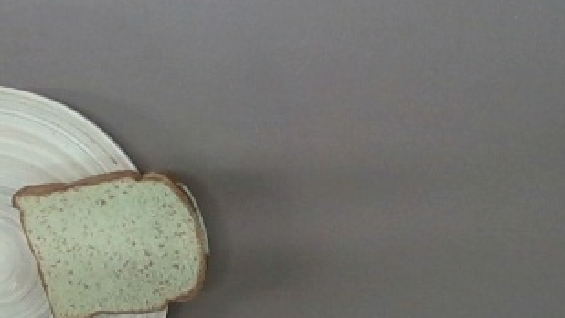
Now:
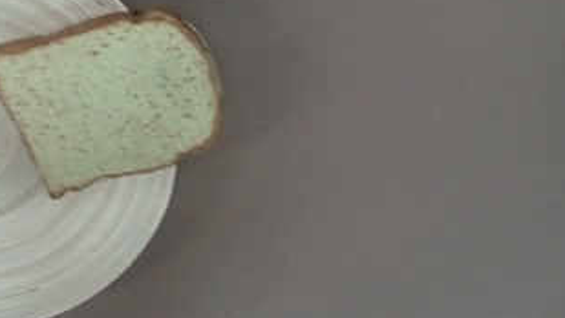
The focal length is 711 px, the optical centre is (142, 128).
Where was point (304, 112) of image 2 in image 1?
[295, 280]
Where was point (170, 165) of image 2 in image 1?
[160, 309]
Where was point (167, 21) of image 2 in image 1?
[163, 181]
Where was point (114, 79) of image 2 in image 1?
[116, 227]
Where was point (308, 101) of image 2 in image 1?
[298, 270]
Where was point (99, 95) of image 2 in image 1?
[103, 239]
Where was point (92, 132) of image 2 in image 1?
[95, 271]
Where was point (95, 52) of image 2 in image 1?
[103, 201]
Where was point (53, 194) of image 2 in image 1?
out of view
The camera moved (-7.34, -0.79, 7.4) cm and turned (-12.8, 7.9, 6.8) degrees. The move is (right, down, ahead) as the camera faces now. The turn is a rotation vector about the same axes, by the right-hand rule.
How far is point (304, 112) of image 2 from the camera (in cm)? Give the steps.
Match in image 1: (295, 280)
Lens distortion: small
Corrected for the turn = (295, 280) rotated by (12.8, -7.9, -6.8) degrees = (200, 105)
Shift in x = 200 − 304 = -104 px
Pixels from centre = 200 − 142 = 58 px
Depth = (focal length × move right − pixels from centre × move ahead) ÷ shift = (711 × (-7.34) − 58 × 7.4) ÷ (-104) = (-5218.74 − 429.2) ÷ (-104) = -5647.94 ÷ (-104) = 54.3 cm
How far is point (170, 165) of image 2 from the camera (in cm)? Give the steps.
Match in image 1: (160, 309)
Lens distortion: small
Corrected for the turn = (160, 309) rotated by (12.8, -7.9, -6.8) degrees = (74, 149)
Shift in x = 74 − 170 = -96 px
Pixels from centre = 74 − 142 = -68 px
Depth = (focal length × move right − pixels from centre × move ahead) ÷ shift = (711 × (-7.34) − (-68) × 7.4) ÷ (-96) = (-5218.74 − (-503.2)) ÷ (-96) = -4715.54 ÷ (-96) = 49.1 cm
